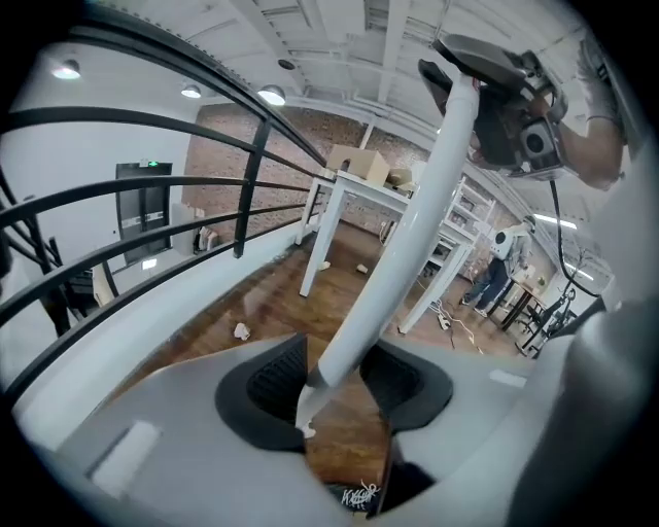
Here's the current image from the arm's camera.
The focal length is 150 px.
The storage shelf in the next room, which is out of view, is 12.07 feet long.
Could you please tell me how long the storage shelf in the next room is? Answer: 12.07 feet
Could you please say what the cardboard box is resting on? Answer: The cardboard box is on a white table.
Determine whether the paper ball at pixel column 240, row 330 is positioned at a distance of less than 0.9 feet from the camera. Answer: nope
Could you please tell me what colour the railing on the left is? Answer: Black
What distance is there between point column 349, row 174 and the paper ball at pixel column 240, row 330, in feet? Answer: 2.8 feet
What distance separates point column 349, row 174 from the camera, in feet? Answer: 2.2 feet
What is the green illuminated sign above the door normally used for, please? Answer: Showing the way out
